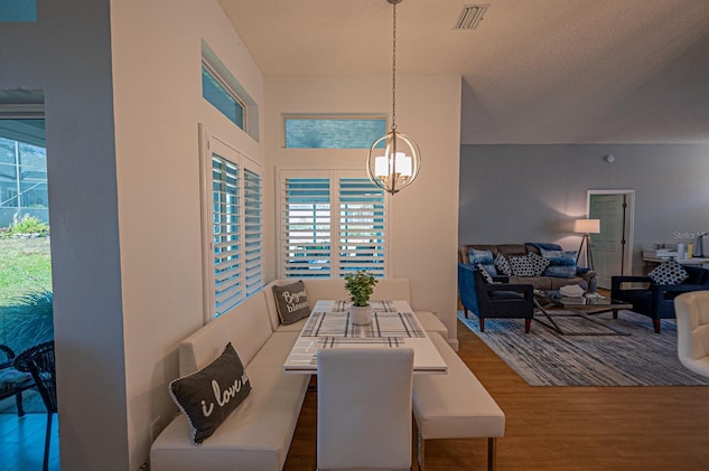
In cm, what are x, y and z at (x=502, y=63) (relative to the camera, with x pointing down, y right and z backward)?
(-174, 149, -324)

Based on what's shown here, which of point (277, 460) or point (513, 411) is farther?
point (513, 411)

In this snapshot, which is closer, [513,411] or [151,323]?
[151,323]

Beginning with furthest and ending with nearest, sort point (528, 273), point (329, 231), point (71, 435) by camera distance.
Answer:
point (528, 273), point (329, 231), point (71, 435)

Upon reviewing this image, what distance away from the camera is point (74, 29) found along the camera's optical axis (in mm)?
1327

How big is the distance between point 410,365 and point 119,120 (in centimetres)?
165

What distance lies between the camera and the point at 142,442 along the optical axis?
1.54 meters

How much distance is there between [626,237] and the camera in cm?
663

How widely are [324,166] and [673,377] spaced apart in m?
3.99

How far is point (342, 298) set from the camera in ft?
11.3

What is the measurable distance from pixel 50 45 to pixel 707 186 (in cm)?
988

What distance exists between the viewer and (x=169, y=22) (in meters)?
1.75

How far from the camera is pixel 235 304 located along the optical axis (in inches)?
106

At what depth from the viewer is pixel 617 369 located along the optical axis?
3130 millimetres

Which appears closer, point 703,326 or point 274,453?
point 274,453

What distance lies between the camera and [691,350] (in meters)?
1.93

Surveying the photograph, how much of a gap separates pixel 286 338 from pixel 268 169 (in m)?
1.93

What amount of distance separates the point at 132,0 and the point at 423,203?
9.44ft

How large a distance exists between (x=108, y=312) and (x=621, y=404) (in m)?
3.56

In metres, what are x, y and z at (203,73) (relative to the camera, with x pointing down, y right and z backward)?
(-1.19, -1.11, -2.35)

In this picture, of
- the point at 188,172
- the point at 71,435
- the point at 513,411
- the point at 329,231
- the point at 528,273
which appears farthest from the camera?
the point at 528,273

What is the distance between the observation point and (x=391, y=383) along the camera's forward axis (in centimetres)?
144

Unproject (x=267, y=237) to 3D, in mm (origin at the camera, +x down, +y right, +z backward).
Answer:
(26, -1008, -3711)
